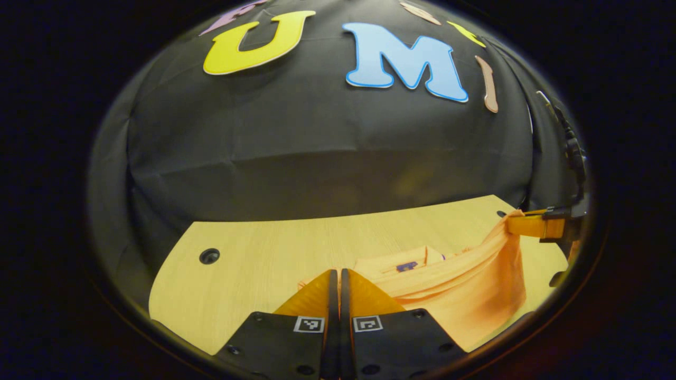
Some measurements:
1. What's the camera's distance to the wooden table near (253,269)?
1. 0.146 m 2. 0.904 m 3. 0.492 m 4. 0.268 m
4.
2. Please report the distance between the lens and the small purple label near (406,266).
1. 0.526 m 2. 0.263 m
2.
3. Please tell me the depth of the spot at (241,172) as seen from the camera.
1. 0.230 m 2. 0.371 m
2.
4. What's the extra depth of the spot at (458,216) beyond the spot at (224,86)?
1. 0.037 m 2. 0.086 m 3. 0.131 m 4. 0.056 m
3.
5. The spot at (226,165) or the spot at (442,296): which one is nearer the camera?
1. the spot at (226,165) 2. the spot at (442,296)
2.
